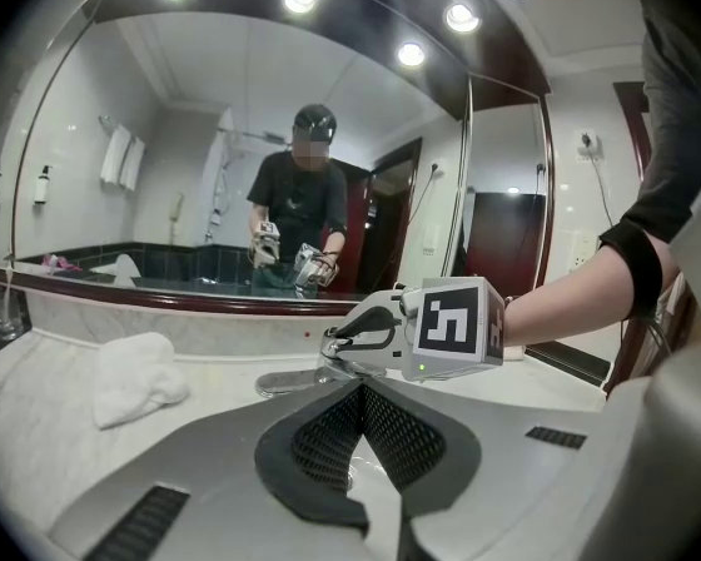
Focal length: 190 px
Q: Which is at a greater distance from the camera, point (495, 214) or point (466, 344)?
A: point (495, 214)
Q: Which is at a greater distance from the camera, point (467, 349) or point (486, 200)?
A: point (486, 200)
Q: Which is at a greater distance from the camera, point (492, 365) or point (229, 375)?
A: point (229, 375)
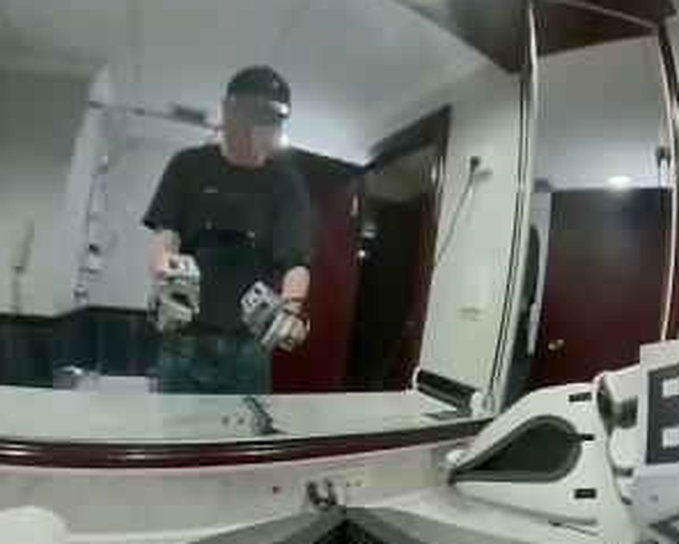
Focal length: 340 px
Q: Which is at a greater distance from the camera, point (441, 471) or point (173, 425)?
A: point (173, 425)
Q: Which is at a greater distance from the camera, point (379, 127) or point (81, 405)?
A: point (379, 127)
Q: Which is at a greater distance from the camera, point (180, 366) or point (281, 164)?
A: point (281, 164)
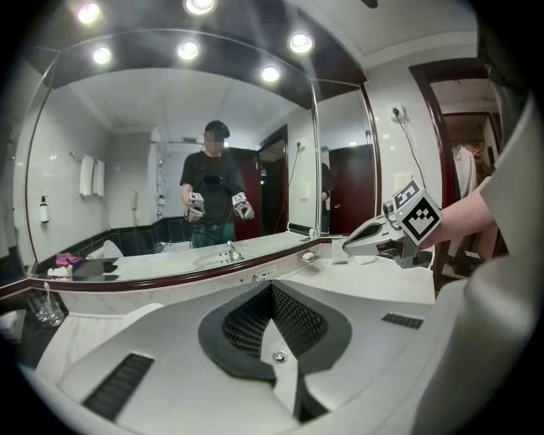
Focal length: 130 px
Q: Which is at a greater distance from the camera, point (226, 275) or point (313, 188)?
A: point (313, 188)
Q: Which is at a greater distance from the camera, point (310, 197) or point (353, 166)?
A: point (353, 166)
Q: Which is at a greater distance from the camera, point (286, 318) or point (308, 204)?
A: point (308, 204)
